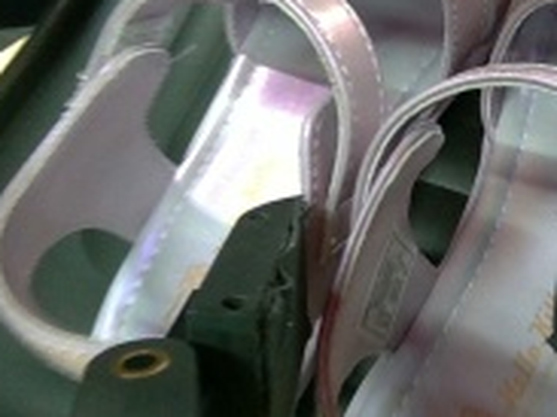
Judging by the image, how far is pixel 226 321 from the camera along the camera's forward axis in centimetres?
7.5

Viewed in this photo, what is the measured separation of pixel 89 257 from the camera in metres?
0.209

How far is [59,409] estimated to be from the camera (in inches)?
7.22

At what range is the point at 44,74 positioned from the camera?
9.02 inches

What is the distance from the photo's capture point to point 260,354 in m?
0.075

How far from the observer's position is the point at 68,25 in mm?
232

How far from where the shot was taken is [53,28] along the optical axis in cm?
23.1

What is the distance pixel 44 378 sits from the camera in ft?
0.628
